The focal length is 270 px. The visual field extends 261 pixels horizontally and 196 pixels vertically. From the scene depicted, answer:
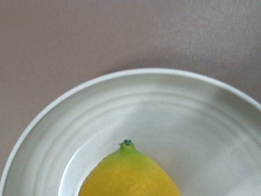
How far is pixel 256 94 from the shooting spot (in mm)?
165

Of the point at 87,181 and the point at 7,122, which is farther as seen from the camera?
the point at 7,122

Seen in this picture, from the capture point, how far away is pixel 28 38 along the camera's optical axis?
18.8 centimetres

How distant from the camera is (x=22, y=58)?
7.45 inches

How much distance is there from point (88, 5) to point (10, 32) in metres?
0.058

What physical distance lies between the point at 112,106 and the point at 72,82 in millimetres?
32

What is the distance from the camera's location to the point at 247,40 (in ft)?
0.542

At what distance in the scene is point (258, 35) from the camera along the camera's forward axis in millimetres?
164

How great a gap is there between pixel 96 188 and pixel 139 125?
5.7 cm

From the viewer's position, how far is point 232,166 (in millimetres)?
167

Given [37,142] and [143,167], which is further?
[37,142]

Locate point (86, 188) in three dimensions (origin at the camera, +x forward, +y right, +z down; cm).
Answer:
(14.0, -2.4, 4.9)

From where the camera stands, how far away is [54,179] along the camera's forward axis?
7.31 inches

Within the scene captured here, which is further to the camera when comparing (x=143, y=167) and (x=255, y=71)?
(x=255, y=71)

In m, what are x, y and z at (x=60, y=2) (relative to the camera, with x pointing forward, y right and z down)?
(0.183, -0.046, -0.062)

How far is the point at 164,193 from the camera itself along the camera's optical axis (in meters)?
0.132

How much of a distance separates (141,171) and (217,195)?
2.63 inches

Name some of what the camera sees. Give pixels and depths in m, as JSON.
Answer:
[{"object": "beige plate", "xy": [249, 159], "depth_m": 0.165}]
